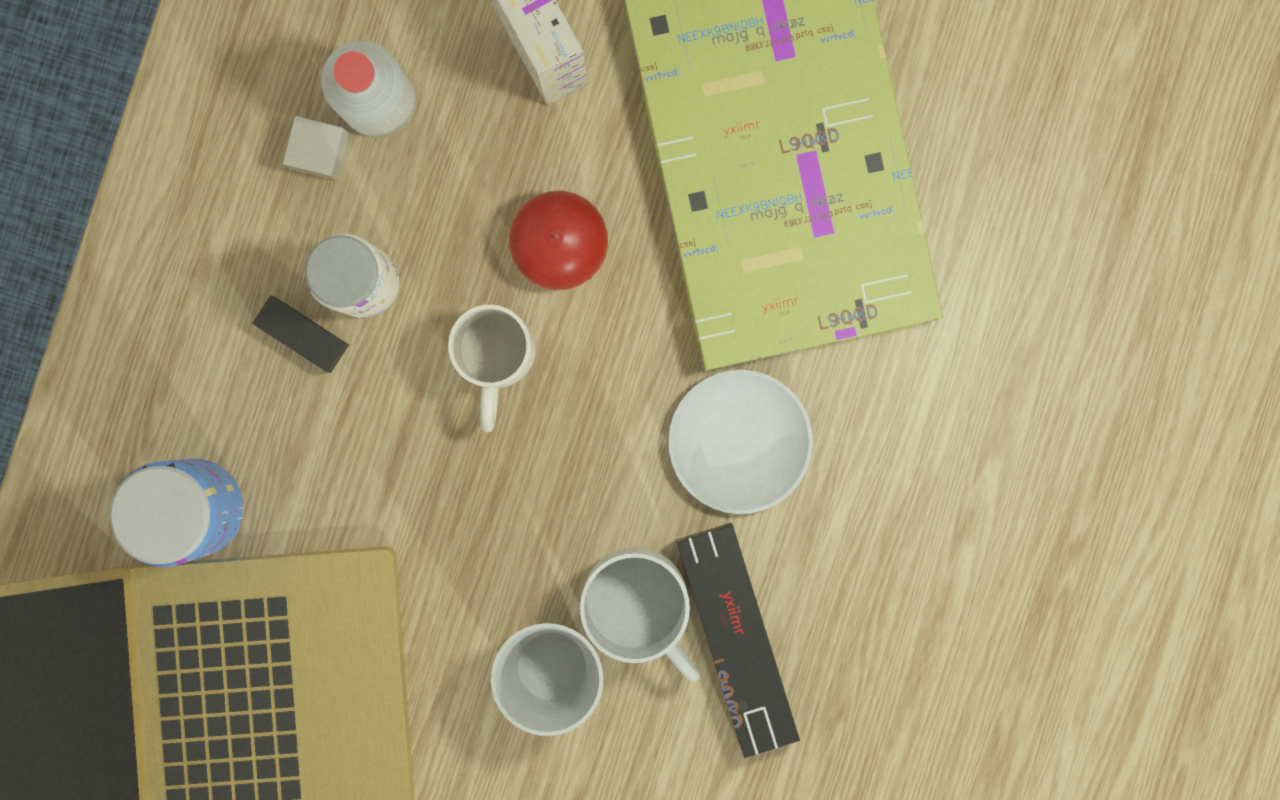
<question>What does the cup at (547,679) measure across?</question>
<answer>Around 0.3 feet</answer>
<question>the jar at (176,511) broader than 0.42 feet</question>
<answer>No</answer>
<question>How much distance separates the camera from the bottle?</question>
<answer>Around 5.7 feet</answer>
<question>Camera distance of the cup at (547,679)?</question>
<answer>Around 6.1 feet</answer>
